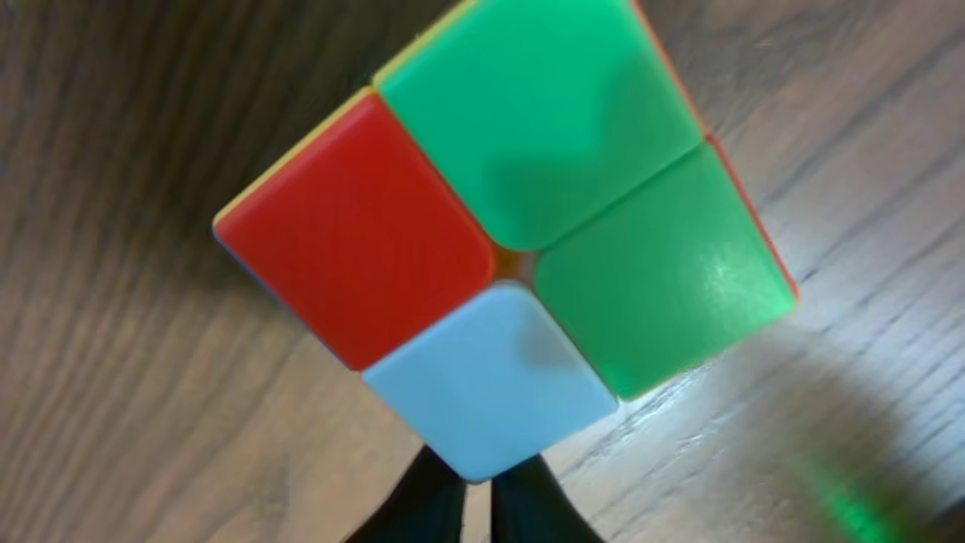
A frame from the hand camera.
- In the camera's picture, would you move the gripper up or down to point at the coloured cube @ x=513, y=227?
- up
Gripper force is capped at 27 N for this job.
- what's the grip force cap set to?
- 27 N
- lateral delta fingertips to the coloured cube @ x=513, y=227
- right: 0.5 cm
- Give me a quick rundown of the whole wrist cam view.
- A 2x2 puzzle cube with green, red and light blue squares facing the camera fills the middle of the view, over a wood-grain surface. Dark gripper tips poke in at the bottom edge. There's a blurry bright green glow in the lower right corner.
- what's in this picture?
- A close-up of a multicoloured 2x2 puzzle cube above a wood-grain surface, with dark gripper tips at the bottom edge.
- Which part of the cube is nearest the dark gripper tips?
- The light blue square's corner is right next to the gripper tips.
